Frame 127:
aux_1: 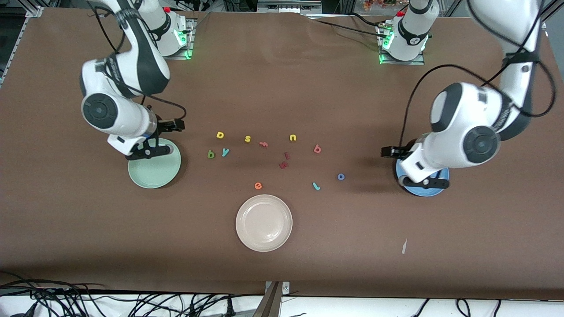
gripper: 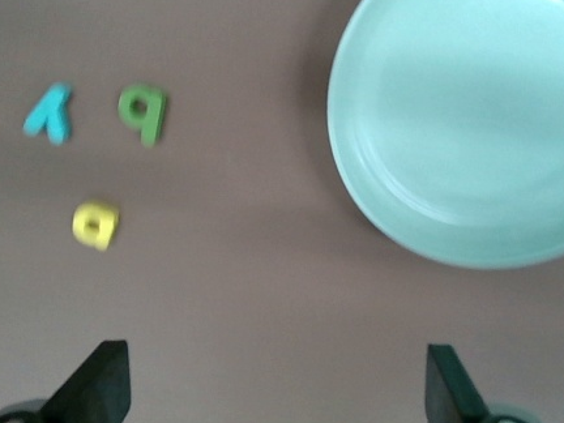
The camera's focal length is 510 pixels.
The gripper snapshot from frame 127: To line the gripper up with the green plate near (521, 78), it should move 127 mm to the right and 97 mm up.
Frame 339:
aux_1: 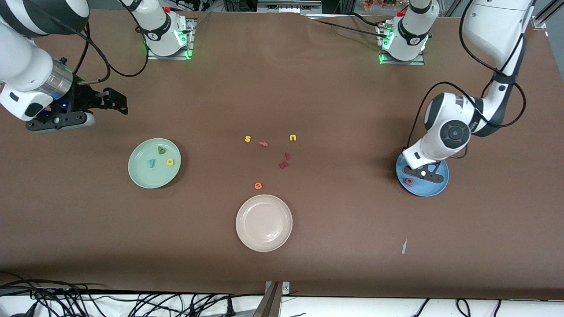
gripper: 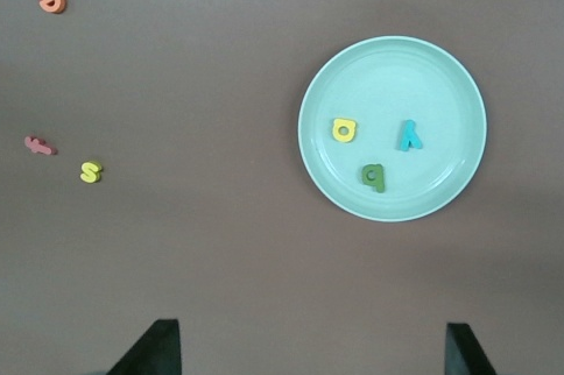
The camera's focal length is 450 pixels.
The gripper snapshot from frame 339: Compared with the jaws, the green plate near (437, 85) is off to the right.
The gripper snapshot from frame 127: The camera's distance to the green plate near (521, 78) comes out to 281 mm.
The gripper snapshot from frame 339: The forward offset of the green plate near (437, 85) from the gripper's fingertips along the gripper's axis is 330 mm.
